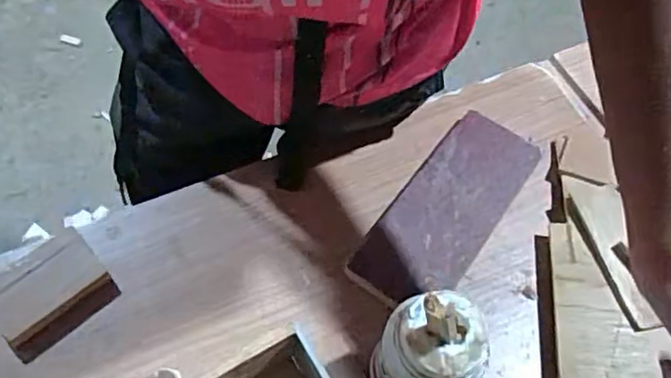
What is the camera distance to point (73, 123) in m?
1.58

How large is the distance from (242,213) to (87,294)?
0.536ft

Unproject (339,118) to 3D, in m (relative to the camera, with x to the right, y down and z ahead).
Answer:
(0.004, -0.078, 0.682)

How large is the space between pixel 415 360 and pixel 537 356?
0.20 meters

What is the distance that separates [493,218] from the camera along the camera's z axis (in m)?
0.62

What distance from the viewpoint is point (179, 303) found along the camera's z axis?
56.2cm

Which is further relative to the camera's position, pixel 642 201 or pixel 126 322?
pixel 126 322

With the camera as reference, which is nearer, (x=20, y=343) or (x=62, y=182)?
(x=20, y=343)

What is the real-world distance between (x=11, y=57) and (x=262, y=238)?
1295mm

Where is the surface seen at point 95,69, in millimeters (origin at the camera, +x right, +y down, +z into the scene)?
(-667, -331, 1693)

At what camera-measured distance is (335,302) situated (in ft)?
1.89

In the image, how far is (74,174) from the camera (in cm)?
151.9

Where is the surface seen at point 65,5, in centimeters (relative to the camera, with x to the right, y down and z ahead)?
(-77.1, -52.2, 174.1)

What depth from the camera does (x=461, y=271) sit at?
588 mm

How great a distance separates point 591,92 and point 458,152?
20.2 cm

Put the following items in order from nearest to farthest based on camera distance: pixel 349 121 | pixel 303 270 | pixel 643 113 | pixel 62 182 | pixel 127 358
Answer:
1. pixel 643 113
2. pixel 127 358
3. pixel 303 270
4. pixel 349 121
5. pixel 62 182

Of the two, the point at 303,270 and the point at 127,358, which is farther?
the point at 303,270

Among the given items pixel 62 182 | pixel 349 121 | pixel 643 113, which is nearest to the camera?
pixel 643 113

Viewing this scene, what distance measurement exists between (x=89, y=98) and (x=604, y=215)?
1.41 meters

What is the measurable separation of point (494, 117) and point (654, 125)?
0.31 m

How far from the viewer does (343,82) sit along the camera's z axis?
0.55 metres

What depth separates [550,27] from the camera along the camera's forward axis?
880mm

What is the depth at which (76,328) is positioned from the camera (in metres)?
0.55
